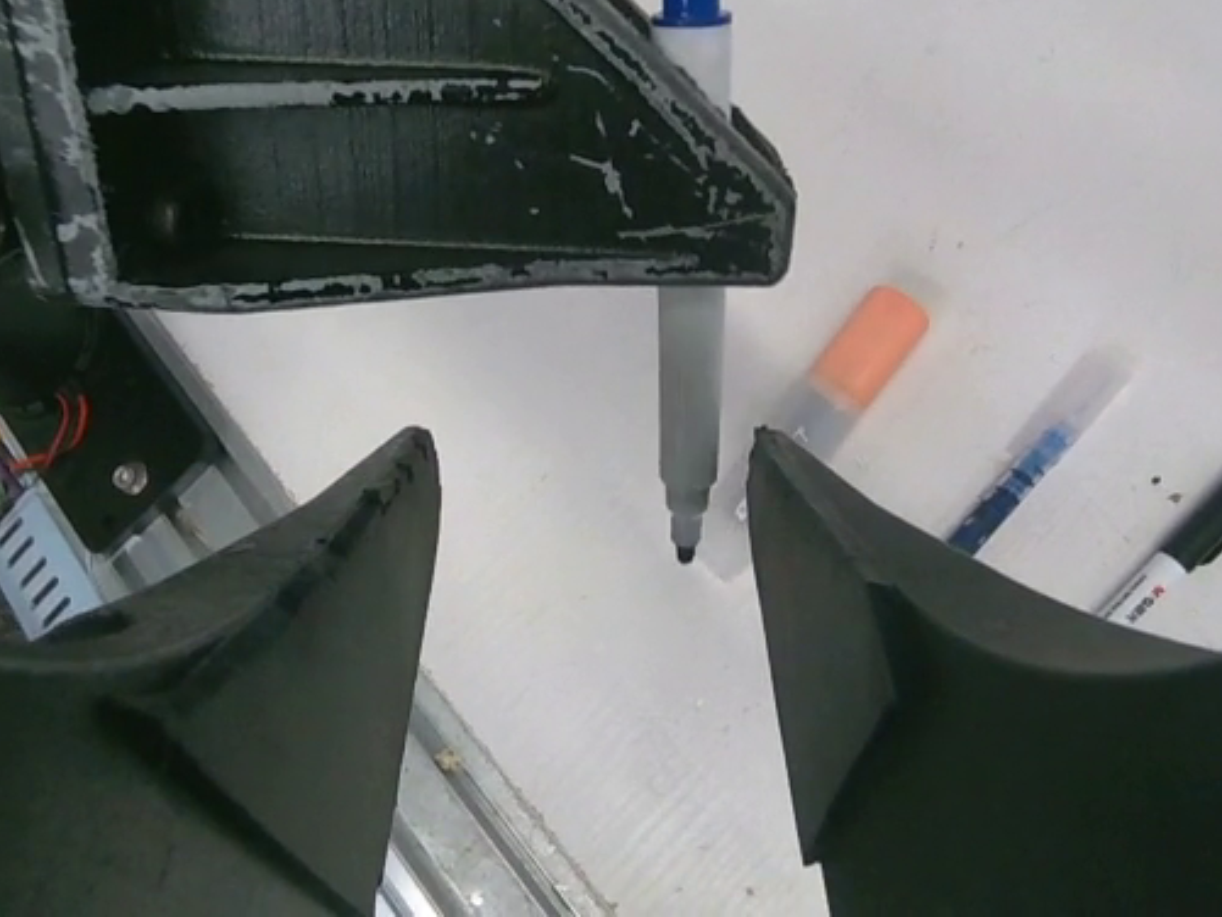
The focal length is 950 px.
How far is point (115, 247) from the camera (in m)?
0.103
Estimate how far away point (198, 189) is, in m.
0.110
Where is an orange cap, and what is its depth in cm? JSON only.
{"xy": [884, 330], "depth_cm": 32.7}
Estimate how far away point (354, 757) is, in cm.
9.6
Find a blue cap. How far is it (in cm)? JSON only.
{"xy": [689, 3], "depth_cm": 10.9}
